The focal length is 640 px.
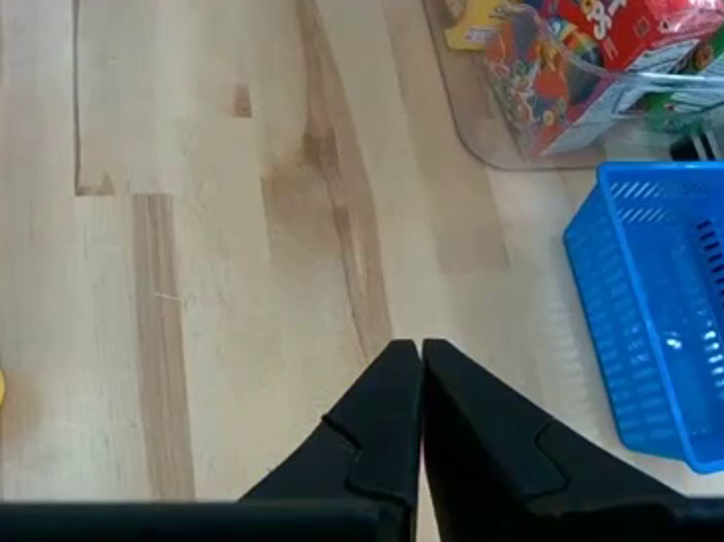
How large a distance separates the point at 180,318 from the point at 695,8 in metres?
0.266

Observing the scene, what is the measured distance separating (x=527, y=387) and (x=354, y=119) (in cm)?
17.3

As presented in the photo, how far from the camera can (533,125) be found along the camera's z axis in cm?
36.5

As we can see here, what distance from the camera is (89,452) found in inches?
10.48

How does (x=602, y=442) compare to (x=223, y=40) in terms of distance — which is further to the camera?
(x=223, y=40)

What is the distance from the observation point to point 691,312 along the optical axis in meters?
0.376

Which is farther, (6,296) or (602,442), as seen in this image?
(602,442)

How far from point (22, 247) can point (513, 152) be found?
267 millimetres

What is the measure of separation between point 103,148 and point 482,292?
0.205m

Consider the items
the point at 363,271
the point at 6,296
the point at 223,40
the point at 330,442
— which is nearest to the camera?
the point at 330,442

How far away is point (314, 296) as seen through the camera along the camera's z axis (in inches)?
12.51

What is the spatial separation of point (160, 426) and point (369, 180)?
6.46 inches

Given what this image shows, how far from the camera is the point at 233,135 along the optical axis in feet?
1.105

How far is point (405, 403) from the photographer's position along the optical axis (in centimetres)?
8.1

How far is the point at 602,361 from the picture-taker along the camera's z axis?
1.120ft

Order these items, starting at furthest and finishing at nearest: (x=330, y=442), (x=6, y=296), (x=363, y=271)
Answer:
(x=363, y=271), (x=6, y=296), (x=330, y=442)

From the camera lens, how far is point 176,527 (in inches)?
1.40

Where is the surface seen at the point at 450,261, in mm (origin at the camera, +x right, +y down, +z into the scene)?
(48, -5, 346)

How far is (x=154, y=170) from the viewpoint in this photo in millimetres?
318

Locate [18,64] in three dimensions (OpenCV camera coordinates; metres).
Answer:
(-0.170, -0.102, 0.317)

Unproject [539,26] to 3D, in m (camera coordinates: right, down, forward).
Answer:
(0.093, -0.128, 0.333)

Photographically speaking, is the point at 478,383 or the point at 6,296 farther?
the point at 6,296

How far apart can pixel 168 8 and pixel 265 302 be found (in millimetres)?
176
